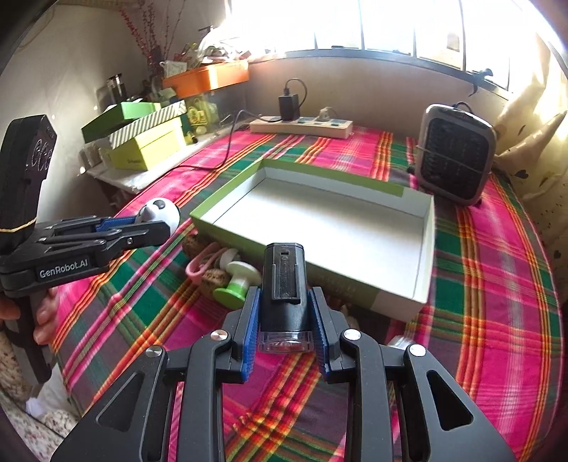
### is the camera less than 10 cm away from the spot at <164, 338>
No

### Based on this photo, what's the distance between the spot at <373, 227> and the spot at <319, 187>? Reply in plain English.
The distance is about 9.5 cm.

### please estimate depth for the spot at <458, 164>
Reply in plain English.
About 21.0 cm.

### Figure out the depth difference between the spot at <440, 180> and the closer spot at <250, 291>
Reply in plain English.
By about 13.2 cm.

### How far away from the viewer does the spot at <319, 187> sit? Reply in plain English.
Roughly 28.8 cm.

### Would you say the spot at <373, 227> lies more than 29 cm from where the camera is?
No

